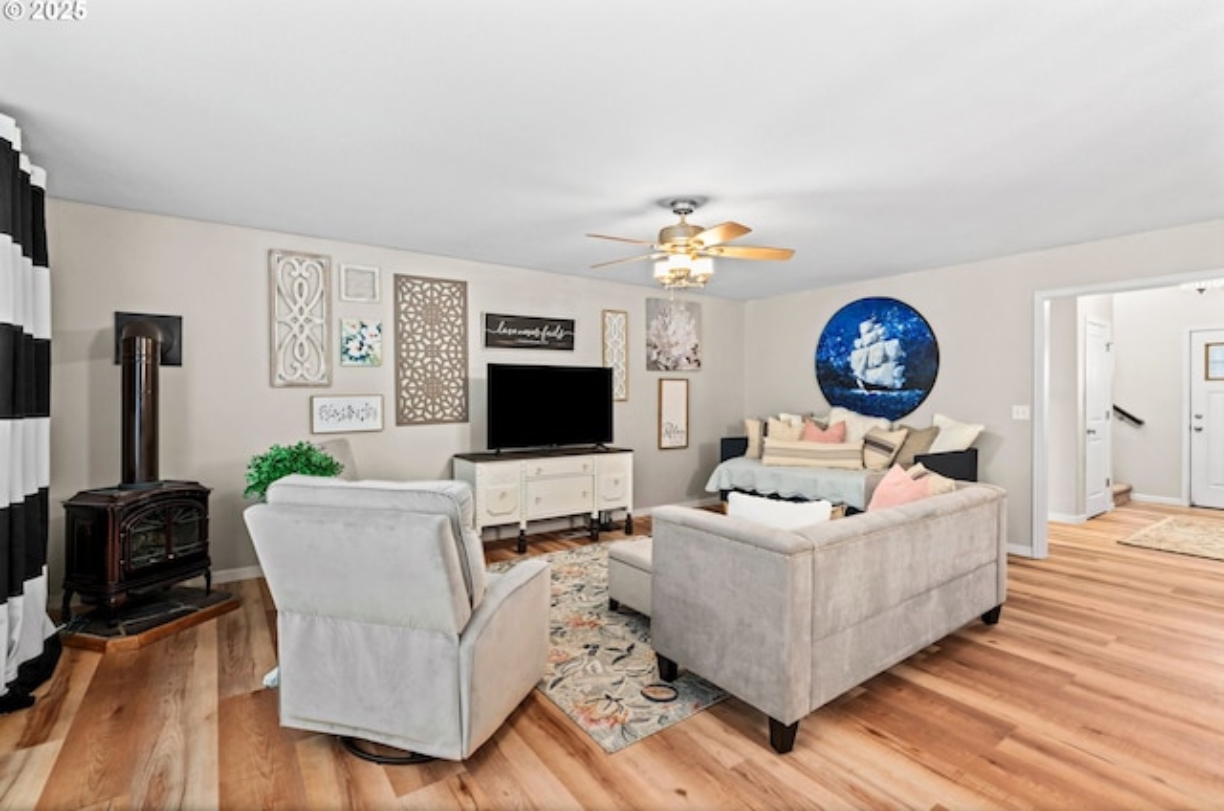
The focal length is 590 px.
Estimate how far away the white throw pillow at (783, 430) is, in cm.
601.2
